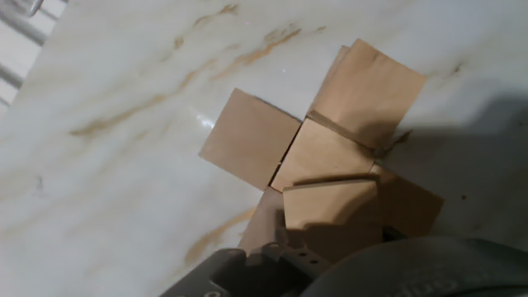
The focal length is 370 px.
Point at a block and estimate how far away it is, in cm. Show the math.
Position in the image: (248, 141)
Opposite edges: (231, 173), (268, 104)
Apparent size = sqrt((268 - 231)**2 + (173 - 104)**2) = 78 px
Actual size ~ 5.9 cm
Depth = focal length * actual size / apparent size = 370 * 5.9 / 78 = 28.0 cm
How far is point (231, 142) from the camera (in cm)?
27.8
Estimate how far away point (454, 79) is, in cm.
32.9
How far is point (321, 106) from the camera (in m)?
0.228
